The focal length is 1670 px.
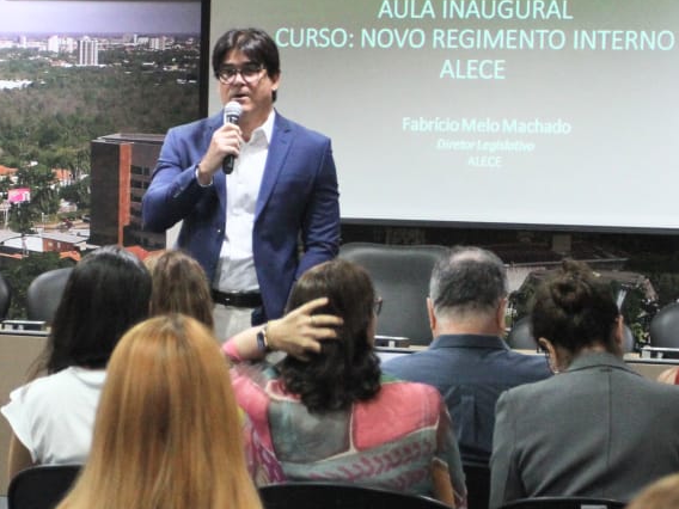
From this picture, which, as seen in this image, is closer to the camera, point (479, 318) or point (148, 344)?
point (148, 344)

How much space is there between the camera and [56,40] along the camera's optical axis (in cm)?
941

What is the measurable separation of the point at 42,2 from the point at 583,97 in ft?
10.2

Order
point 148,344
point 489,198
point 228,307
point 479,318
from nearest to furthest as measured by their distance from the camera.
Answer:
point 148,344 < point 479,318 < point 228,307 < point 489,198

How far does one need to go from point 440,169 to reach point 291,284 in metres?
3.23

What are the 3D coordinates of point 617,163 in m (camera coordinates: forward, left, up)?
(8.39, -1.37, 0.45)

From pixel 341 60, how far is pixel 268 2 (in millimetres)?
484

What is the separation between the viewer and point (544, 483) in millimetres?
3683

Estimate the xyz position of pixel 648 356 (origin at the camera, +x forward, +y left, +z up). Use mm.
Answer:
(6089, -1108, -369)

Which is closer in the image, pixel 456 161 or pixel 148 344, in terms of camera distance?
pixel 148 344

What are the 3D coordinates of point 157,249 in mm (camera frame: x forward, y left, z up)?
(9217, 1010, 31)

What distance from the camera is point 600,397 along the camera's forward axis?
3.63m

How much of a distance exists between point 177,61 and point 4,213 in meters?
1.35

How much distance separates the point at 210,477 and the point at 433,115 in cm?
638

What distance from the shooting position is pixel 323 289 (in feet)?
12.0

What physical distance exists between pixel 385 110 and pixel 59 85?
198 cm

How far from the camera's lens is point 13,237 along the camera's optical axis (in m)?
9.47

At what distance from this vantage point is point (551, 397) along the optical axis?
3670 mm

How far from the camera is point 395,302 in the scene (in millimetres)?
7279

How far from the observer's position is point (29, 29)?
9.43 m

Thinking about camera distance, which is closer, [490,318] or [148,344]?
[148,344]

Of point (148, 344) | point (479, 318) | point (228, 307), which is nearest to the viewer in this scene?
point (148, 344)

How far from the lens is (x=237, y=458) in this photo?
7.94ft
